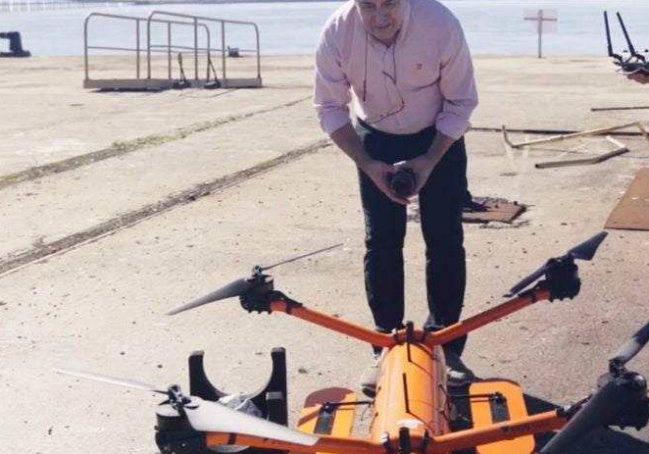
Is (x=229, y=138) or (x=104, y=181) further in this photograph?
(x=229, y=138)

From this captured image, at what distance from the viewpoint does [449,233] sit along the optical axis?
4.29 metres

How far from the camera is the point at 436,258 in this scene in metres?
4.33

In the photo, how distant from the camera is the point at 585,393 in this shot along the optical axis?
4167 millimetres

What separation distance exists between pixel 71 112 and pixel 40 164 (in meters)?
4.70

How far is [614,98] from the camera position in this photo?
1447 cm

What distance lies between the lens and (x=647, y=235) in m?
6.50

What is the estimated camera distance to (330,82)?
13.8ft

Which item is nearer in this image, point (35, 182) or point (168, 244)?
point (168, 244)

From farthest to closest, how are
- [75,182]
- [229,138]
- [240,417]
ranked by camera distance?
[229,138], [75,182], [240,417]

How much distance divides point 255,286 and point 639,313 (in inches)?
91.0

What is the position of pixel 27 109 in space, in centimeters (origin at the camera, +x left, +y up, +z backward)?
(438, 175, -1485)

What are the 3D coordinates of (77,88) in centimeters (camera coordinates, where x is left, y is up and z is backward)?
(453, 255, -1842)

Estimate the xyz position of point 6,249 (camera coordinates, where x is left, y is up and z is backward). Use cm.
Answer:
(208, -14, -665)

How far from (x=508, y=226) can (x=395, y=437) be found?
14.2ft

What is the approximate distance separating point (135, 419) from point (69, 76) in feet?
61.9

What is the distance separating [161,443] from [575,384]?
2.07 metres

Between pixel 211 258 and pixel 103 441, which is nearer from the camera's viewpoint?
pixel 103 441

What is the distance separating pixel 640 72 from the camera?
3.42m

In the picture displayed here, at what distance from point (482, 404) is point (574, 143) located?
7.22 m

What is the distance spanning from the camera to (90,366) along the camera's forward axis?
4.63 meters

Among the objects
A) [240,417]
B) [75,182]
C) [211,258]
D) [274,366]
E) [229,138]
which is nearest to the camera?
[240,417]

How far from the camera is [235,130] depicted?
1204cm
